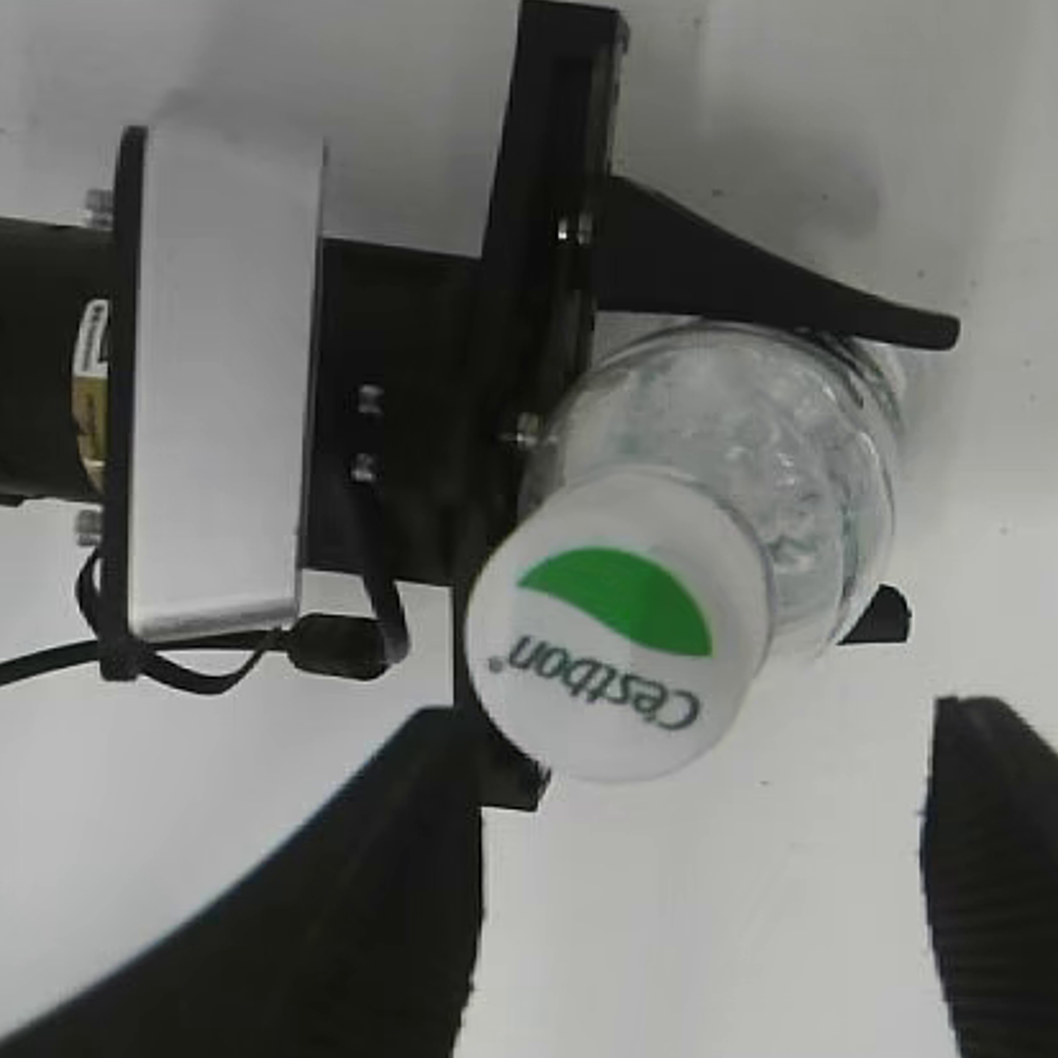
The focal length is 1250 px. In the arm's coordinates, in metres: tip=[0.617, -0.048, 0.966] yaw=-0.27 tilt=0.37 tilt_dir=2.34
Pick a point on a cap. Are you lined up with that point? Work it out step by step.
Cap: at (616, 623)
Where the gripper would land: (810, 648)
Offset right in the picture ≈ -0.010 m
Offset up in the picture ≈ 0.016 m
Picture right, in the arm's axes = (cos(yaw), sin(yaw)) = (cos(-0.27), sin(-0.27)) = (0.964, -0.267)
Picture up, in the arm's axes = (-sin(yaw), cos(yaw)) = (0.267, 0.964)
Move = offset right × picture right + offset up × picture up = -0.010 × (0.964, -0.267) + 0.016 × (0.267, 0.964) = (-0.005, 0.018) m
Goal = tip + move = (0.617, -0.048) + (-0.005, 0.018) = (0.612, -0.030) m
Length of the move = √((-0.005)² + 0.018²) = 0.019 m
Lined up (within 0.02 m)? 0.019 < 0.02, so yes
